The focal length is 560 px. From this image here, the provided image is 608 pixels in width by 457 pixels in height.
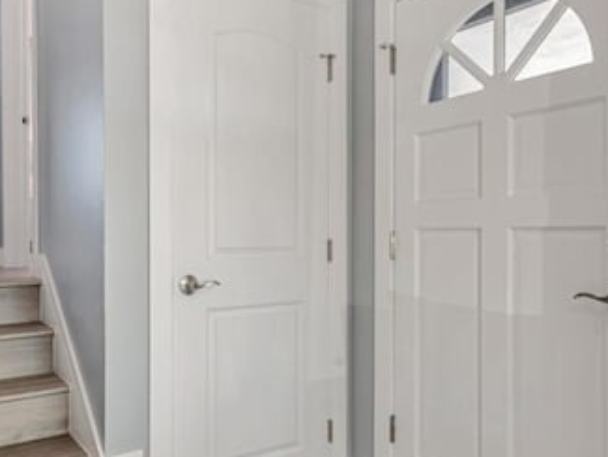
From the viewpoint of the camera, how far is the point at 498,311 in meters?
1.87

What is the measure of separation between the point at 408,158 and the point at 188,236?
2.92ft

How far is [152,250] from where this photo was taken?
1901 millimetres

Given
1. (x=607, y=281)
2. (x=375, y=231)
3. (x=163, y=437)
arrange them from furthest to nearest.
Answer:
(x=375, y=231), (x=163, y=437), (x=607, y=281)

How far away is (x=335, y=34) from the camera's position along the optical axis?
7.81ft

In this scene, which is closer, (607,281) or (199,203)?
(607,281)

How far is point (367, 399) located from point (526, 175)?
113 centimetres

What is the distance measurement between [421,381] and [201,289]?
0.90 metres

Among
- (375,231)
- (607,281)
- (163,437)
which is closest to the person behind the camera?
(607,281)

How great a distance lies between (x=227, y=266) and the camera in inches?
82.3

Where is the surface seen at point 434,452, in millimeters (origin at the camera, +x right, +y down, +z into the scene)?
(480, 829, 2083)

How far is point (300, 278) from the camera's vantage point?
7.50 ft

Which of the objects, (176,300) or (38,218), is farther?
(38,218)

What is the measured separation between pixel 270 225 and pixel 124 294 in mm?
635

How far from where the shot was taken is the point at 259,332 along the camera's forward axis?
7.13ft

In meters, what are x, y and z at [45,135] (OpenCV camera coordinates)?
(-1.17, -0.42, 2.48)

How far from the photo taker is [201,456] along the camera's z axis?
6.57ft

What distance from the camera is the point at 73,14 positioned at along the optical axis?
2079 millimetres

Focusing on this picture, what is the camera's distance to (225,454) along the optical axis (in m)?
2.07

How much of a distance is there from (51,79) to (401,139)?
1.50 metres

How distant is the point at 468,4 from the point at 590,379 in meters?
1.27

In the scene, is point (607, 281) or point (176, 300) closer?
point (607, 281)

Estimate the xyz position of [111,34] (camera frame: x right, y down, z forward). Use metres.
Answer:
(-0.63, -0.63, 1.82)
